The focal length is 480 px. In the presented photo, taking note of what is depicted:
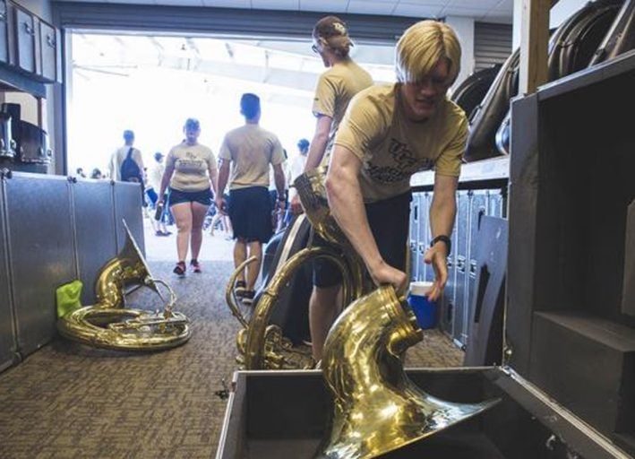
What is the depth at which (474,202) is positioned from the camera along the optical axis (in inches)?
81.2

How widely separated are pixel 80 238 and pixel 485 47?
174 inches

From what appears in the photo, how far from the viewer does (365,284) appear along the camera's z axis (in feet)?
3.92

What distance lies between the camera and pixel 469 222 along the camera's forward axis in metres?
2.11

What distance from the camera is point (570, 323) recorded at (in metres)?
0.90

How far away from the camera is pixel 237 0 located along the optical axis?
14.8 ft

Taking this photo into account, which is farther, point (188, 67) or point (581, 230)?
point (188, 67)

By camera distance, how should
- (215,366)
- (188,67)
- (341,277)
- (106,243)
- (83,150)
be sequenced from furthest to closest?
(188,67) > (83,150) > (106,243) > (215,366) > (341,277)

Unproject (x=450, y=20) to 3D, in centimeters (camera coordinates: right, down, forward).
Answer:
(136, -214, 489)

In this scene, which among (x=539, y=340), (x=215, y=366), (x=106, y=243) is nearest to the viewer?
(x=539, y=340)

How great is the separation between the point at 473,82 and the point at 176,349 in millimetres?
2017

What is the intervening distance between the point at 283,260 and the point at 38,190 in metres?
1.12

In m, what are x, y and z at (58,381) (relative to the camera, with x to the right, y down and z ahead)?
(-0.94, 0.55, 1.74)

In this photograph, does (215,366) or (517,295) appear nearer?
(517,295)

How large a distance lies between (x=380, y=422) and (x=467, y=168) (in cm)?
142

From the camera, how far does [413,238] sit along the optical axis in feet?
9.21

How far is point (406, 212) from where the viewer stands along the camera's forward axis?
59.5 inches

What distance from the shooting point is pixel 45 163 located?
11.1 feet

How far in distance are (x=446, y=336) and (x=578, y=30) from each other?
4.77ft

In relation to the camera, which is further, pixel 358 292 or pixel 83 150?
pixel 83 150

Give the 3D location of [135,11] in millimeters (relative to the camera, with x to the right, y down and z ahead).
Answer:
(-1758, -2109, 4633)

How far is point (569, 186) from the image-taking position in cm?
96

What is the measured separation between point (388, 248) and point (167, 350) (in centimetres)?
116
